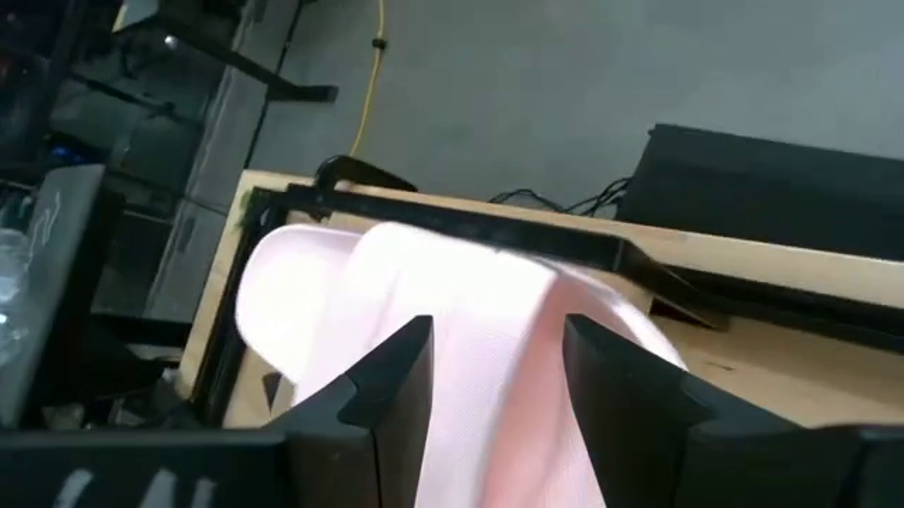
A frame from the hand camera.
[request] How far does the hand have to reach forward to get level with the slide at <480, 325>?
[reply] 1.1 in
